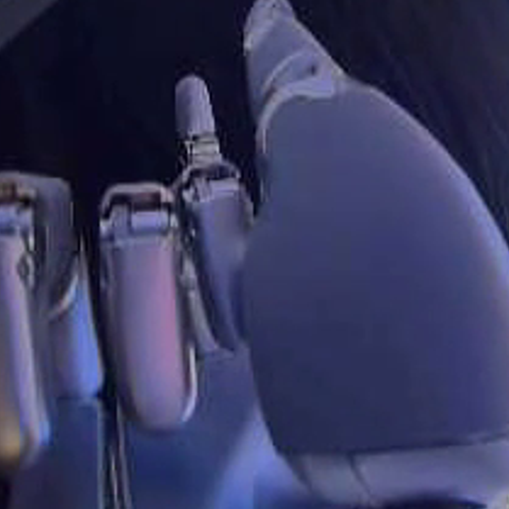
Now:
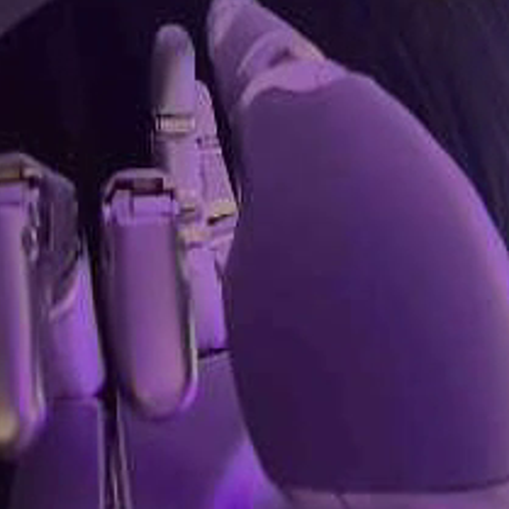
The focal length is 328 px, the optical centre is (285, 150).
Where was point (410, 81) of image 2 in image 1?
[386, 65]
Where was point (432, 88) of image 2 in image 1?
[410, 69]
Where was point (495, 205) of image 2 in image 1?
[484, 177]
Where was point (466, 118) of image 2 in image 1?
[448, 93]
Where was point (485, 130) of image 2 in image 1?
[469, 103]
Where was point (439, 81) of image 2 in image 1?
[417, 60]
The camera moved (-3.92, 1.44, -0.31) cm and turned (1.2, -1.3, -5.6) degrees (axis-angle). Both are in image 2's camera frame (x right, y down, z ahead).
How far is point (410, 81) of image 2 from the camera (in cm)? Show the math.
Match in image 1: (386, 65)
Lens distortion: too large to triangulate
Depth by eye ~ 102.7 cm
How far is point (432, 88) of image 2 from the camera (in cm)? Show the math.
Match in image 1: (410, 69)
Lens distortion: too large to triangulate
Depth by eye ~ 111.0 cm
